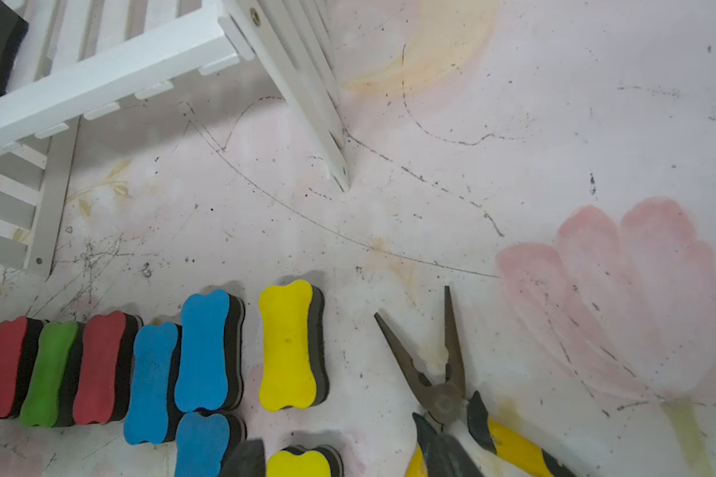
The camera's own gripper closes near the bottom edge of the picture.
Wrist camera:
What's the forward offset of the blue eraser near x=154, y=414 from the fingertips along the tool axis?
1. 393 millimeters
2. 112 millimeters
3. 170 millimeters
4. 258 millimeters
2. 112 millimeters
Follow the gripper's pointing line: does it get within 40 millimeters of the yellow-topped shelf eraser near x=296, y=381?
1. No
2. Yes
1. No
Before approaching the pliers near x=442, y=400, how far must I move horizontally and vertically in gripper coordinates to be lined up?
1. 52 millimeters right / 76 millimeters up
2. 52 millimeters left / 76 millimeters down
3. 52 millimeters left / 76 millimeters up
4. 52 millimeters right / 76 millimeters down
4. 52 millimeters right / 76 millimeters down
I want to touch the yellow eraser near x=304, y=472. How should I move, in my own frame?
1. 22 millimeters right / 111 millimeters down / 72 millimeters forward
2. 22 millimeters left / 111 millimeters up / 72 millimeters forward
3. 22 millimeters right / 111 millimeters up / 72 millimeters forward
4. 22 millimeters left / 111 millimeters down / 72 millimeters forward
4. 22 millimeters left / 111 millimeters down / 72 millimeters forward
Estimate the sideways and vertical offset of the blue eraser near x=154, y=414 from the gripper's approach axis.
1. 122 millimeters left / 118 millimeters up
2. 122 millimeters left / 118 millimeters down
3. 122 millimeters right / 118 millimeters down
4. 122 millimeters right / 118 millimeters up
2. 122 millimeters left / 118 millimeters down
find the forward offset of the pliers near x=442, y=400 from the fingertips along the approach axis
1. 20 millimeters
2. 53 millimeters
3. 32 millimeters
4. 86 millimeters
4. 86 millimeters
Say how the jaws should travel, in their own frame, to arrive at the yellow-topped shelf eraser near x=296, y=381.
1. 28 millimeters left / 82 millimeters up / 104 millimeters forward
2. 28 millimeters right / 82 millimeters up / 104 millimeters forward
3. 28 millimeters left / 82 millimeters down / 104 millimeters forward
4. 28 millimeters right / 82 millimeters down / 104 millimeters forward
3. 28 millimeters left / 82 millimeters down / 104 millimeters forward
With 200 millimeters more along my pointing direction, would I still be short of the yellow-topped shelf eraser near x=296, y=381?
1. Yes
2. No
2. No
